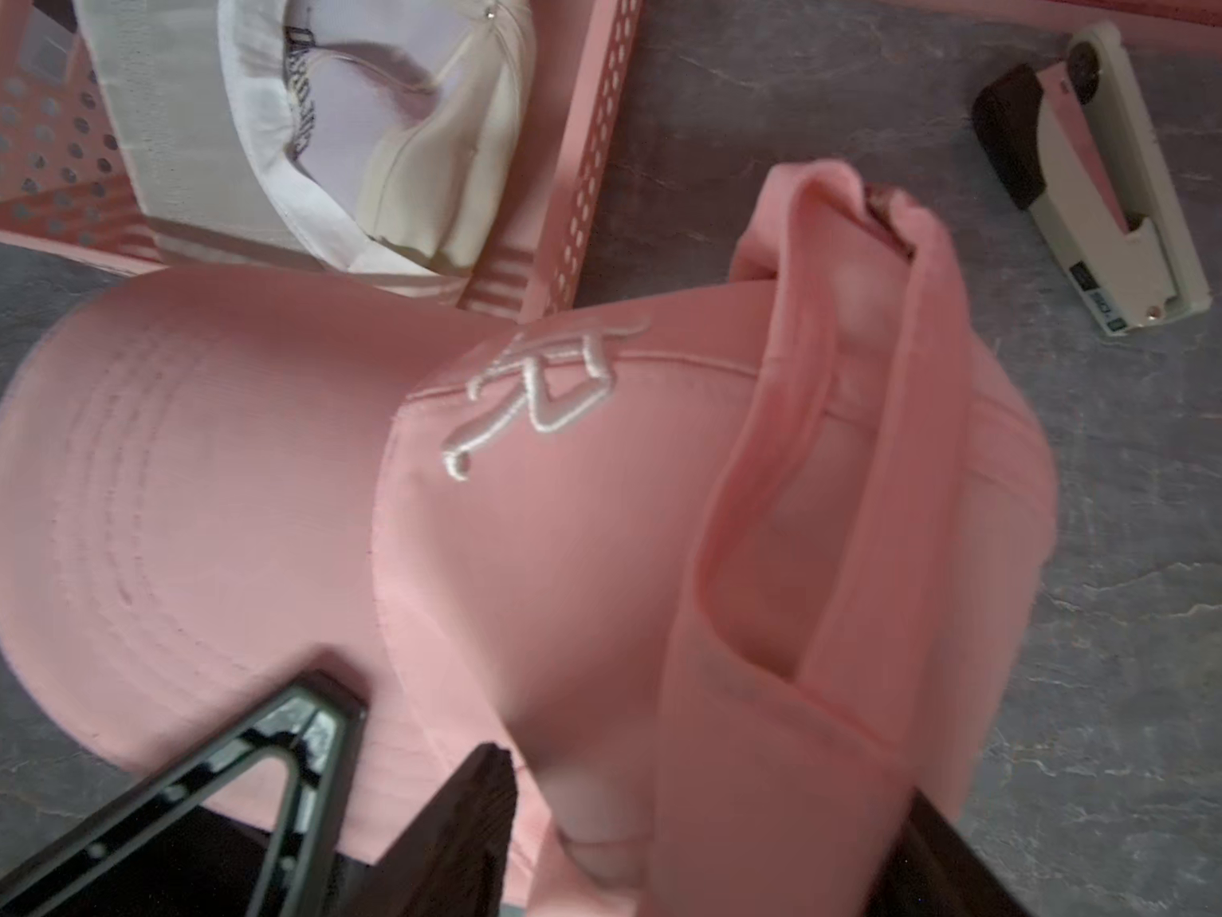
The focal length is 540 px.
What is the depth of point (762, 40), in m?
0.326
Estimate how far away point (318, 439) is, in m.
0.109
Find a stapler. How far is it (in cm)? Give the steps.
Location: (1063, 124)
Edges: (1042, 69), (1138, 329)
Size in pixels = sqrt((1138 - 1042)^2 + (329 - 69)^2) = 277 px
Real size ≈ 13.7 cm
Depth = focal length * real size / size in pixels = 540 * 13.7 / 277 = 26.7 cm
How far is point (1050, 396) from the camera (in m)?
0.299
